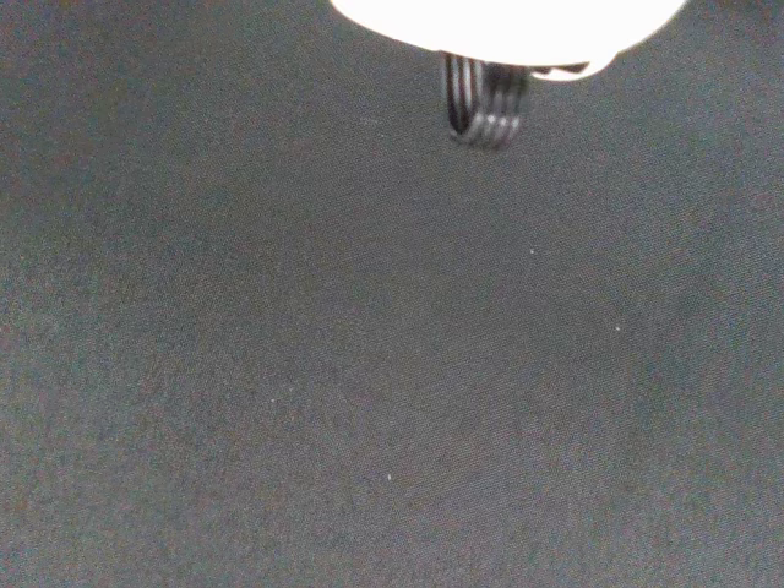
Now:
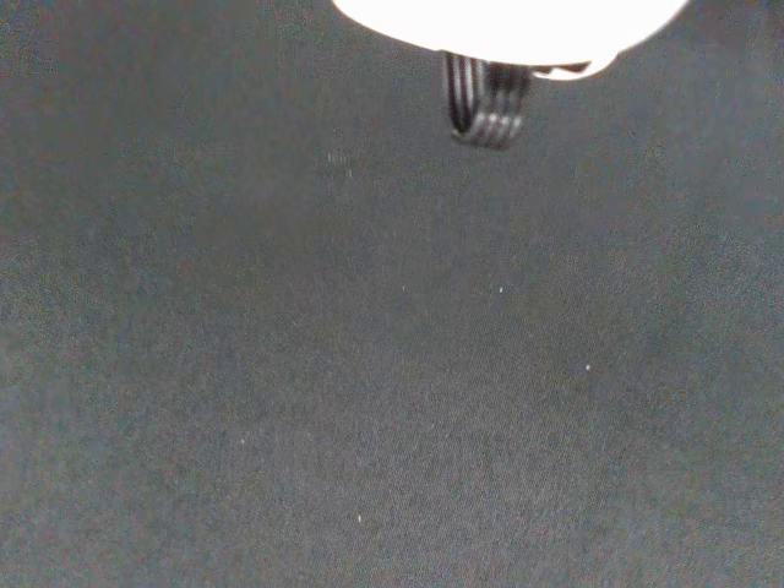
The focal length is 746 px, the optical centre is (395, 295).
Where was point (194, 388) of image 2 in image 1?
[223, 347]
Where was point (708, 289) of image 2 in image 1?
[739, 250]
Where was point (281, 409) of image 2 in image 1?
[311, 368]
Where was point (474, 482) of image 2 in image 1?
[504, 441]
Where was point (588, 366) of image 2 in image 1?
[618, 327]
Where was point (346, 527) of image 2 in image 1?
[375, 485]
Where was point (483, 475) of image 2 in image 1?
[512, 435]
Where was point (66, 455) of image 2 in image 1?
[94, 413]
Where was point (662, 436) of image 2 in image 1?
[690, 396]
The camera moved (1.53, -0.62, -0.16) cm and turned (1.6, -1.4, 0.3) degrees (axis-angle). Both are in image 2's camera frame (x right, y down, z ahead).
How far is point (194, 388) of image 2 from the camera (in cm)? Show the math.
In image 1: (223, 347)
Lens distortion: small
Without the rotation = (223, 347) rotated by (-1.6, 1.4, -0.3) degrees = (242, 368)
Parallax in x = 242 - 194 = 48 px
Pixels from centre = 242 - 395 = -153 px
Depth = (focal length * move right - pixels from centre * move ahead) / parallax = (746 * 1.53 - (-153) * (-0.16)) / 48 = (1141.38 - 24.48) / 48 = 1116.9 / 48 = 23.3 cm
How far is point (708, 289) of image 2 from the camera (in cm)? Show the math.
In image 1: (739, 250)
Lens distortion: small
Without the rotation = (739, 250) rotated by (-1.6, 1.4, -0.3) degrees = (761, 269)
Parallax in x = 761 - 708 = 53 px
Pixels from centre = 761 - 395 = 366 px
Depth = (focal length * move right - pixels from centre * move ahead) / parallax = (746 * 1.53 - 366 * (-0.16)) / 53 = (1141.38 - (-58.56)) / 53 = 1199.94 / 53 = 22.6 cm
